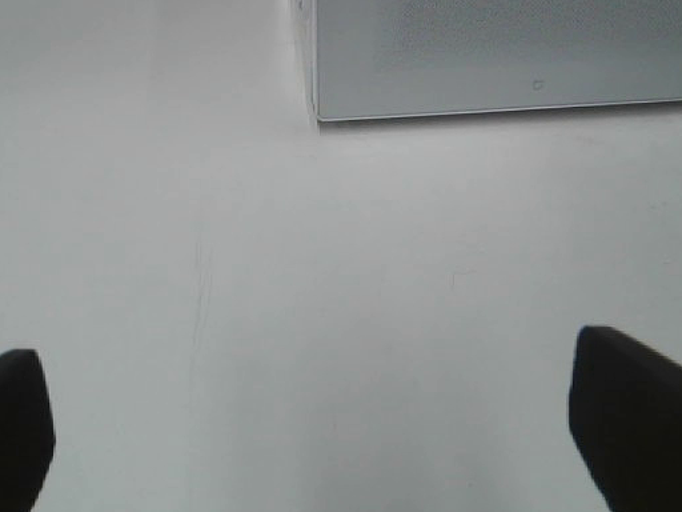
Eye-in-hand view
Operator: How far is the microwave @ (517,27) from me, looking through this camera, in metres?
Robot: The camera is 0.461 m from the microwave @ (517,27).
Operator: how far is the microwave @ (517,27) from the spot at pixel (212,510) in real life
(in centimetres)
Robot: Around 36.6 cm, point to point.
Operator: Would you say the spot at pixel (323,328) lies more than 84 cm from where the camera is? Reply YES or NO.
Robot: NO
